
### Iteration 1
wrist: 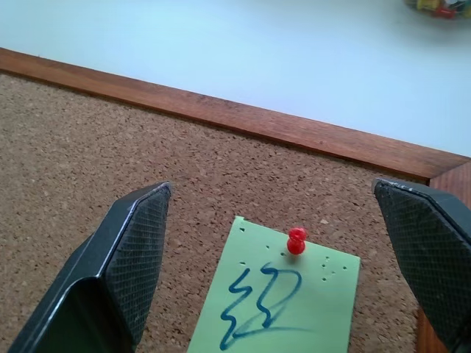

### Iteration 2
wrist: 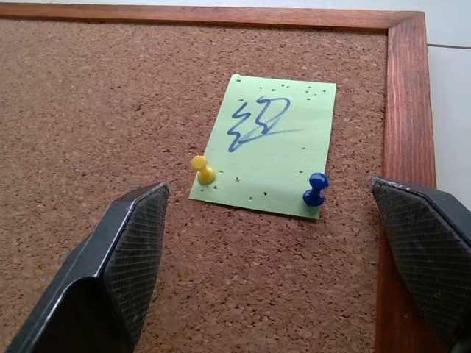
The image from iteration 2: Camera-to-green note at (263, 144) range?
around 12.6 cm
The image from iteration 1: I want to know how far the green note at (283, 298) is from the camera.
around 10.9 cm
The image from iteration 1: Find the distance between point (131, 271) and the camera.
around 6.8 cm
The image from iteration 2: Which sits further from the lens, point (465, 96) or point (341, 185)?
point (465, 96)
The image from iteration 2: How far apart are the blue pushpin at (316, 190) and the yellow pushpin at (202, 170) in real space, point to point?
around 4.5 cm
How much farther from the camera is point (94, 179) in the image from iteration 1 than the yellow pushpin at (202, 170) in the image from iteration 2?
2.6 cm
